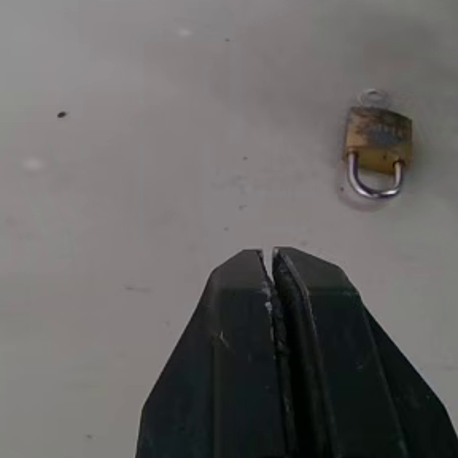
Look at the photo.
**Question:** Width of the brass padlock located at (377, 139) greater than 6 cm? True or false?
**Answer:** False.

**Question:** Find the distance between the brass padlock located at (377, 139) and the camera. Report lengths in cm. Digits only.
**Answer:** 21.8

